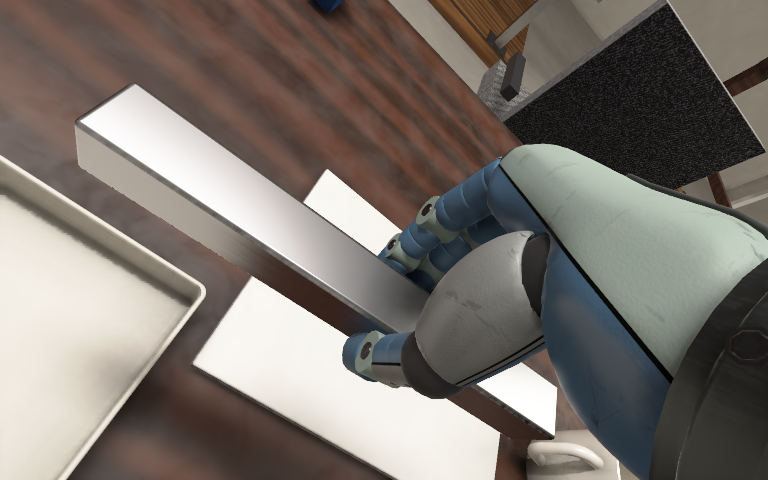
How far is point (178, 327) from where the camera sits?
23.6 centimetres

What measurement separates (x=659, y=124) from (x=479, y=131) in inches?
22.72

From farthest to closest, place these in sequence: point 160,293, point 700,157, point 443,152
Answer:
point 700,157 > point 443,152 > point 160,293

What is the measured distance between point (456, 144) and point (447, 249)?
0.458 meters

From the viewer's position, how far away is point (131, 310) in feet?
0.828

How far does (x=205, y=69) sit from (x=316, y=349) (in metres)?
0.278

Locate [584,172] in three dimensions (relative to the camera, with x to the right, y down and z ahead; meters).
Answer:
(0.043, -0.015, 0.082)

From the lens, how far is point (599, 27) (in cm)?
540.9

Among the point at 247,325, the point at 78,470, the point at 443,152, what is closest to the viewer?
the point at 78,470

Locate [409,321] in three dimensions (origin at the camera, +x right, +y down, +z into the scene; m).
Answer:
(0.009, 0.030, 0.139)

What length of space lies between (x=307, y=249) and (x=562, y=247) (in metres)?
0.082

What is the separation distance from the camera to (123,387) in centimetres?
23.4

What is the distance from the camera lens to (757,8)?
4.750 metres

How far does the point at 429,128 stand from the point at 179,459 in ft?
1.555

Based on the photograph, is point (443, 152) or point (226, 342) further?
point (443, 152)

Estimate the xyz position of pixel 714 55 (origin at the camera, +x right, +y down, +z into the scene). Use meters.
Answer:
(4.496, -2.510, 5.219)

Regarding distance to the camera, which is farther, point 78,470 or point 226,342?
point 226,342

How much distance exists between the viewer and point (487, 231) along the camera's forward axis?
0.143m

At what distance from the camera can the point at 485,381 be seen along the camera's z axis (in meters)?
0.148

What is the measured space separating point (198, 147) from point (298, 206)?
0.035 meters

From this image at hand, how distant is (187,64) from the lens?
0.352m

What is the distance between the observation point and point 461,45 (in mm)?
2575

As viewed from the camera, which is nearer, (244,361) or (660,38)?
(244,361)
